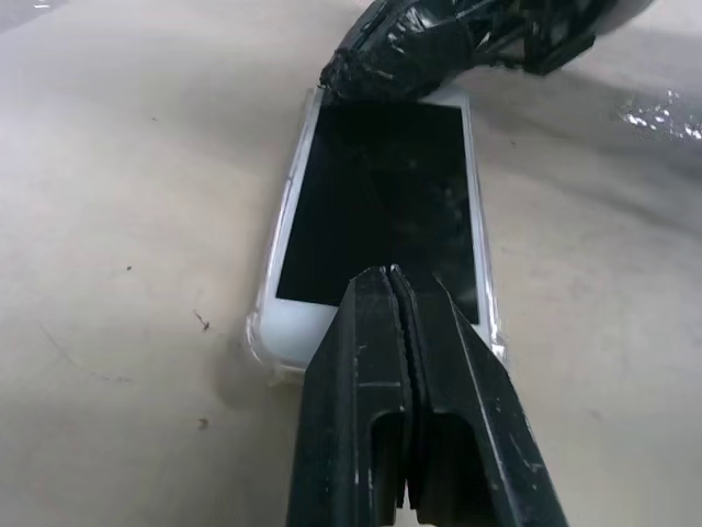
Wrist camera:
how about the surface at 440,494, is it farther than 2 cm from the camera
yes

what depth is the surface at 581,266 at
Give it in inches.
4.9

